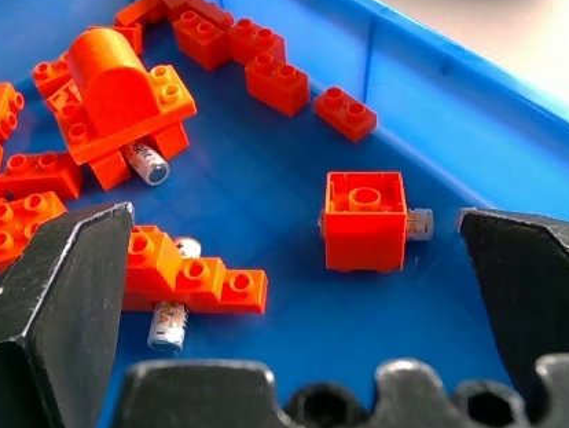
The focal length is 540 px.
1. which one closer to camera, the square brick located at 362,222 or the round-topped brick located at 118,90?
The square brick
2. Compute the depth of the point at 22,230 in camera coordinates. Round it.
22 centimeters
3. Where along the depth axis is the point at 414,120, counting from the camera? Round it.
23 centimeters
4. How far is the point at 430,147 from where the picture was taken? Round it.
23 centimeters
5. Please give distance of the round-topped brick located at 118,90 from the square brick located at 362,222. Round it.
11 centimeters
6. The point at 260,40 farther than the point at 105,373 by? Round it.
18 centimeters
